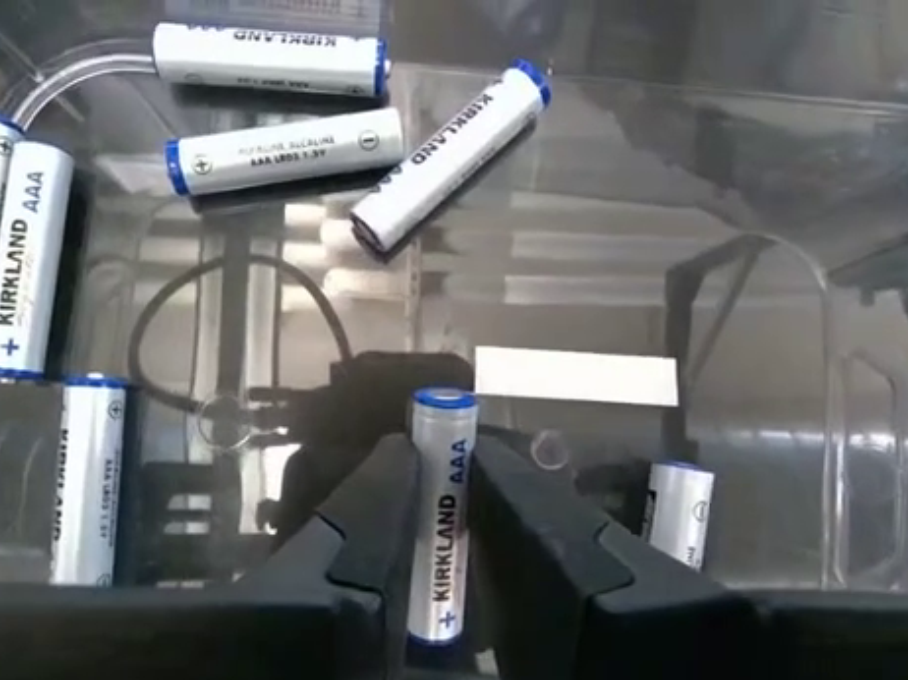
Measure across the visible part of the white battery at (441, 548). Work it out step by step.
Real span ≈ 4.4 cm
Opposite edges: (440, 645), (445, 388)
Apparent span = √((445 - 440)² + (645 - 388)²) = 257 px
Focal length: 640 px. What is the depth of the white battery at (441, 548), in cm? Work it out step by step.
Depth = focal length × real span / apparent span = 640 × 4.4 / 257 = 11.0 cm
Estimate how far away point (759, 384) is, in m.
0.125
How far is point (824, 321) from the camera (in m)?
0.126
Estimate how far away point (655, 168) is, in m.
0.129
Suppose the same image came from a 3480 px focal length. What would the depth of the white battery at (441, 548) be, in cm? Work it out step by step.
Depth = focal length × real span / apparent span = 3480 × 4.4 / 257 = 59.6 cm
